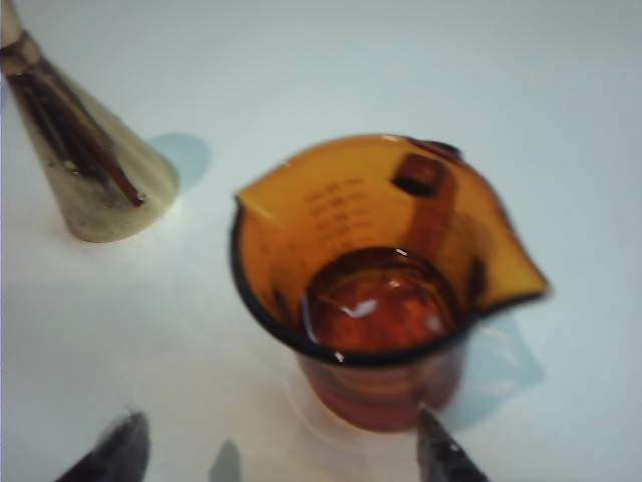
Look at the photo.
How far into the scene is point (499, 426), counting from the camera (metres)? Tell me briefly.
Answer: In camera coordinates, point (499, 426) has a depth of 0.127 m.
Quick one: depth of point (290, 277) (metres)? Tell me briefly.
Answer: Point (290, 277) lies at roughly 0.125 m from the camera.
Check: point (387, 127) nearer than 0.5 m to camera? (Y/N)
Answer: Y.
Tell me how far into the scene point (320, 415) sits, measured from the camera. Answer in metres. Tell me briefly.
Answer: Measured from the camera, point (320, 415) is 0.135 m away.
